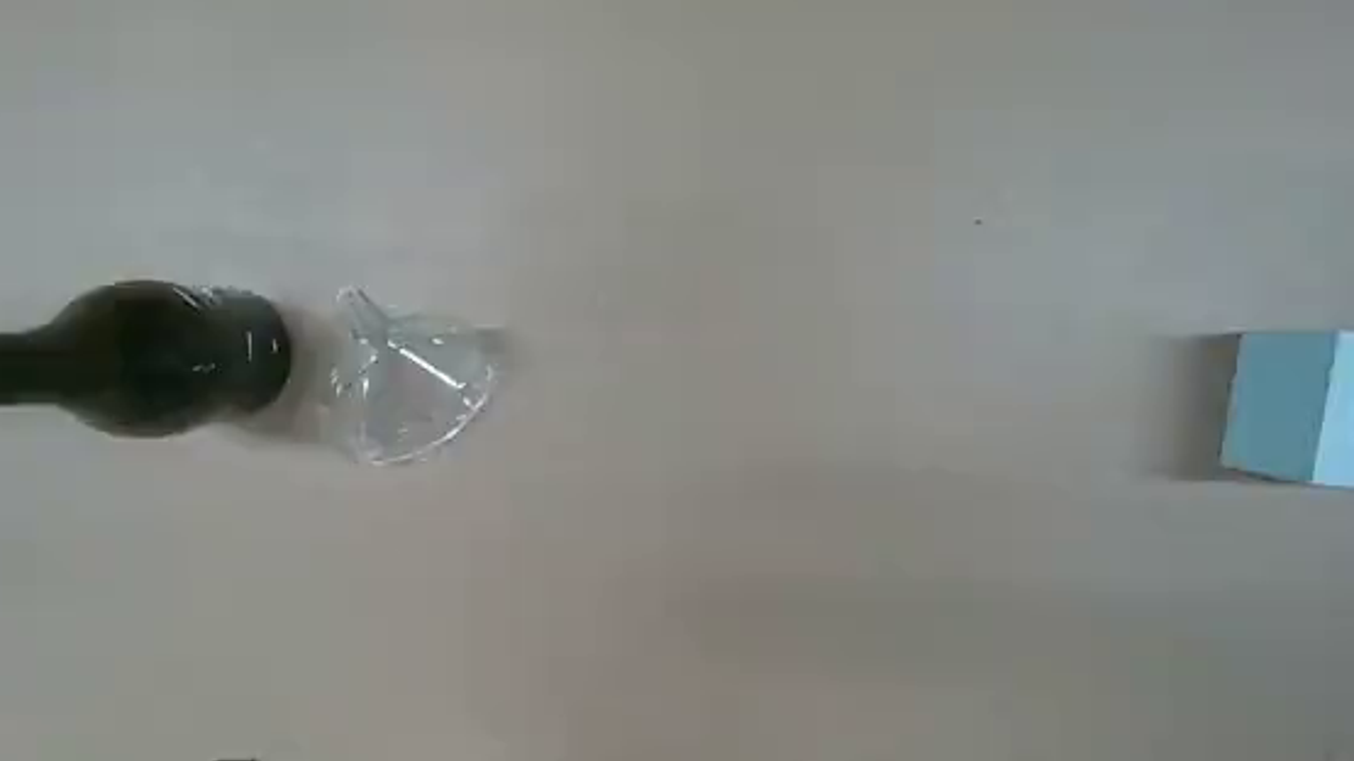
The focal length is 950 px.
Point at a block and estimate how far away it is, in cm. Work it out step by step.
Location: (1296, 410)
Edges: (1293, 332), (1293, 479)
Size in the image = 479 - 332 = 147 px
Real size ≈ 9.0 cm
Depth = focal length × real size / size in the image = 950 × 9.0 / 147 = 58.2 cm
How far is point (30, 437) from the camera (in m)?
0.639
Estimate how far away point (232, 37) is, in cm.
60.0
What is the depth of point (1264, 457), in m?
0.590
